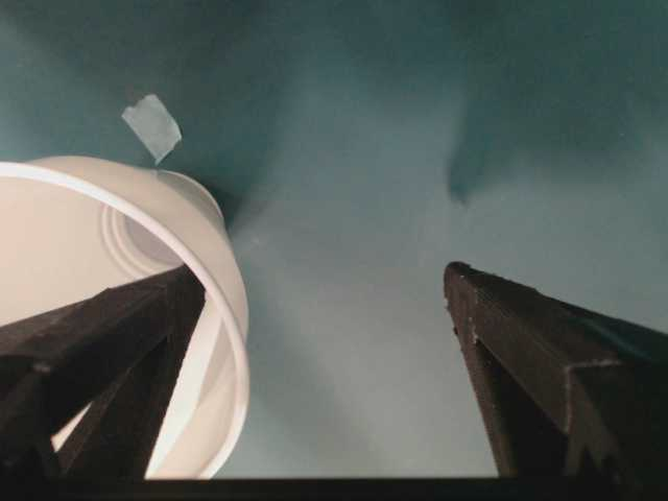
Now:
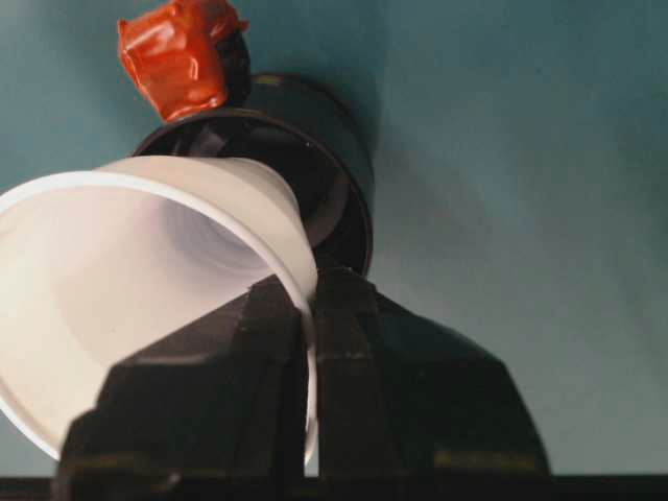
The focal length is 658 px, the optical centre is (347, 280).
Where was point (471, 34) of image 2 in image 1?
out of view
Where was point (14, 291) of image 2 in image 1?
out of view
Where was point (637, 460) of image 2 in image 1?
[599, 247]
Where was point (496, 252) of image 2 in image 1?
out of view
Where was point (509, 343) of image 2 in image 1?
[358, 52]
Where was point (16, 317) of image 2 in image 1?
out of view
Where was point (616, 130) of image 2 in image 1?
out of view
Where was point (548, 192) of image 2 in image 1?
out of view
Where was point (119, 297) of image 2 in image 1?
out of view
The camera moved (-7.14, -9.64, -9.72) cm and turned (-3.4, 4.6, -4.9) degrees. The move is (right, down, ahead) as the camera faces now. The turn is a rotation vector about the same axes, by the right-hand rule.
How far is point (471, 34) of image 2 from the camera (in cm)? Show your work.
Same point in image 1: out of view, so can't triangulate
Depth ≈ 21.2 cm
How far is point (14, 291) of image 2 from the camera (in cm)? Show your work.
Same point in image 1: out of view, so can't triangulate
Depth ≈ 13.1 cm
